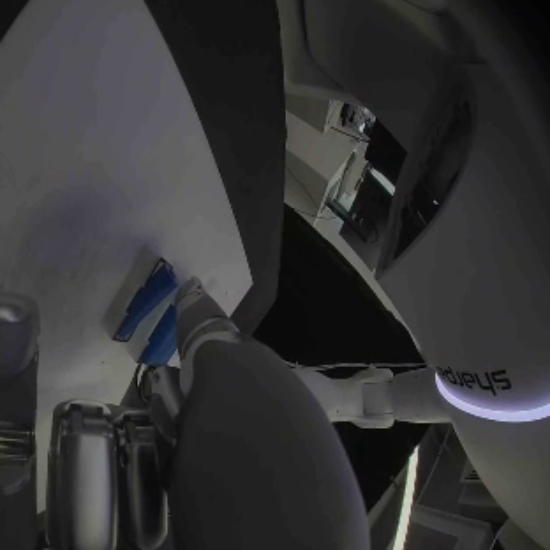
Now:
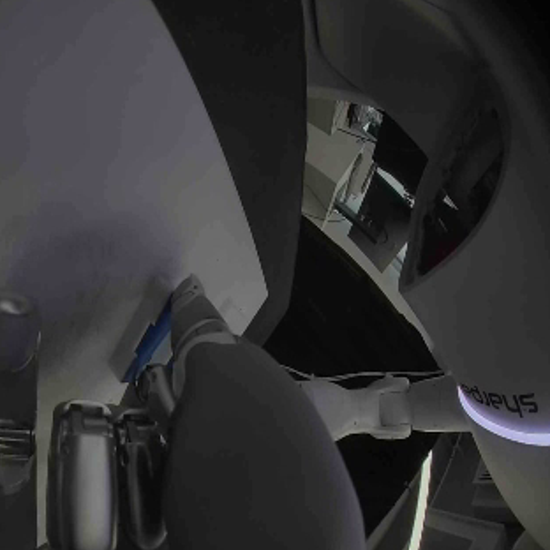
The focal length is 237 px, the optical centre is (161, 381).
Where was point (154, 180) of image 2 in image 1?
[146, 169]
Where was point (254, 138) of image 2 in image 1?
[238, 135]
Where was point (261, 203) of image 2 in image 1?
[245, 194]
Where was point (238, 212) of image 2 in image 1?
[222, 201]
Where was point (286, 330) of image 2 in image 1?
[274, 322]
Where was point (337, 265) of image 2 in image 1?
[326, 261]
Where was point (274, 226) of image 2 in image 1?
[258, 216]
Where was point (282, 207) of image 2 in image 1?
[267, 198]
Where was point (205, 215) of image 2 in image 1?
[191, 202]
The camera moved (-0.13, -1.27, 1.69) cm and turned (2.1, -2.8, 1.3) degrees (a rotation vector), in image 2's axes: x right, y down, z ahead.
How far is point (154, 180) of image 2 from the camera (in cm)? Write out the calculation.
In image 1: (146, 169)
Lens distortion: too large to triangulate
Depth by eye ≈ 8.8 cm
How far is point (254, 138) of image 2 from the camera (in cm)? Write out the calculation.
In image 1: (238, 135)
Lens distortion: too large to triangulate
Depth by eye ≈ 11.0 cm
